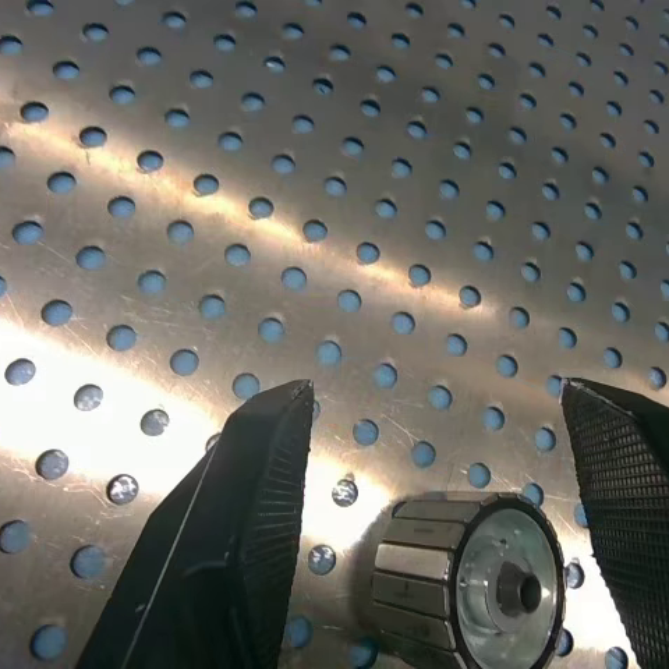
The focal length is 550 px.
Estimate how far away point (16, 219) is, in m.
0.156
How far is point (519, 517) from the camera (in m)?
0.135
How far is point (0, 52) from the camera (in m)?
0.170
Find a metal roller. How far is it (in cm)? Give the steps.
Pixel: (468, 565)
Edge pixels: (372, 581), (563, 581)
Span in pixels = 563 - 372 = 191 px
Actual span ≈ 4.9 cm
Distance from the camera = focal length · actual span / span in pixels = 550 · 4.9 / 191 = 14.1 cm
